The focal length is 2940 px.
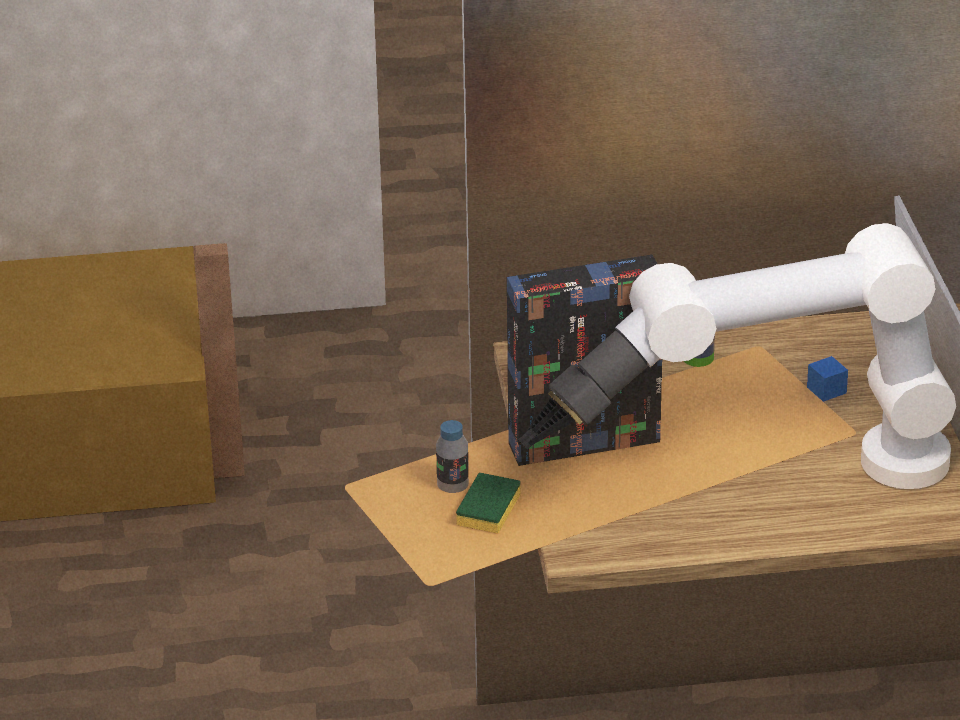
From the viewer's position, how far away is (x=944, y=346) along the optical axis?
4060mm

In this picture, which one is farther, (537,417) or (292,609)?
(292,609)

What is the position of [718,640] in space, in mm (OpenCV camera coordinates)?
(405, 476, 4984)

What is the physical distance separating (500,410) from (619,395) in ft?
2.10

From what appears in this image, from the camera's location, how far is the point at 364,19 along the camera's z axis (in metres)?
5.62

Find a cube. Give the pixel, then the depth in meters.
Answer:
(827, 378), 4.150 meters

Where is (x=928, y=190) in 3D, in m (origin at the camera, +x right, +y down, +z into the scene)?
(0.690, -0.261, 4.514)

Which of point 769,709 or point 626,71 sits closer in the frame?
point 626,71

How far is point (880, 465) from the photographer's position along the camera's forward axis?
3.99 meters

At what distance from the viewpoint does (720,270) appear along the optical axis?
4.55 m

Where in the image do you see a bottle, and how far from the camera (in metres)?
(452, 458), 3.975 metres

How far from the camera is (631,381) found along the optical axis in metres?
4.02

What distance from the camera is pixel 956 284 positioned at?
462.2 centimetres

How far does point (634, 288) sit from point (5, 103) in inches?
82.02

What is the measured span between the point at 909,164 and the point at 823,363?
462mm

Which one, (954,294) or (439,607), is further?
(439,607)

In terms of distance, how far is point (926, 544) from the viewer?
3908mm

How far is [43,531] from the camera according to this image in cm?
540.8

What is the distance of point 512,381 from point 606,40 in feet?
1.94
